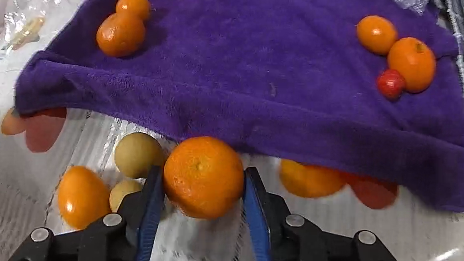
is the mandarin thinner than 7.4 centimetres across
Yes

Which is nearer to the camera, would you say: the mandarin or the purple towel?
mandarin

Estimate the true distance between the mandarin at pixel column 204, row 177 and the purple towel at pixel column 259, row 47. Report lengths in centimetres.
12.1

